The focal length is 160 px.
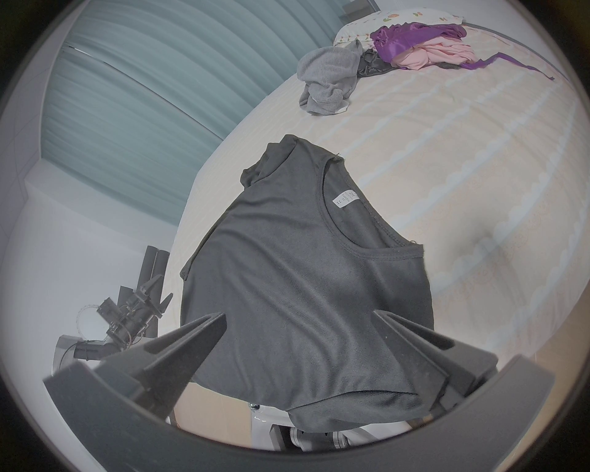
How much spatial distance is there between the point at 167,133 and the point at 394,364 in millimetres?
2019

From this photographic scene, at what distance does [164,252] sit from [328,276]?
8.353 feet

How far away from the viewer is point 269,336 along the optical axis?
200 mm

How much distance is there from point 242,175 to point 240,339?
0.377 m

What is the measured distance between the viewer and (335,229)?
0.196 meters

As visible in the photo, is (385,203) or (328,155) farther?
(328,155)

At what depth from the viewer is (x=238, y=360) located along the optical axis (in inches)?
8.52

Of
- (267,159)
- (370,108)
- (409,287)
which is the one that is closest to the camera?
(409,287)

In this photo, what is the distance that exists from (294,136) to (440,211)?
0.313m

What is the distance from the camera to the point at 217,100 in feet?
3.393

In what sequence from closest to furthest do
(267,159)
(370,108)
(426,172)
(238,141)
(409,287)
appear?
(409,287), (426,172), (370,108), (267,159), (238,141)

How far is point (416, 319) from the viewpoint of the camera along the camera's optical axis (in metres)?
0.107

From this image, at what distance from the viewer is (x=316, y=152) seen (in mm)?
261

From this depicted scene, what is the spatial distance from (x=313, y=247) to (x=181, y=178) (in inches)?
81.77

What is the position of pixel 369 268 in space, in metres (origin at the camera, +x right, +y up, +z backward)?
(0.077, -0.034, -0.153)

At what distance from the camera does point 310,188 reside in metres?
0.252

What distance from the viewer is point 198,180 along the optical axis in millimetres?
1056

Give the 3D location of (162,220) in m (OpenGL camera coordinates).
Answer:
(-2.138, 0.248, -2.106)

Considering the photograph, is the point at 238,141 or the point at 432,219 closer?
the point at 432,219

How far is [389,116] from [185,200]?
2373 millimetres

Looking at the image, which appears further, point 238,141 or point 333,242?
point 238,141

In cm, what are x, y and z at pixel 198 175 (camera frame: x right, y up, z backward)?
(-83.0, 52.4, -120.1)

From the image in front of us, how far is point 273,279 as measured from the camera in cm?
23.4
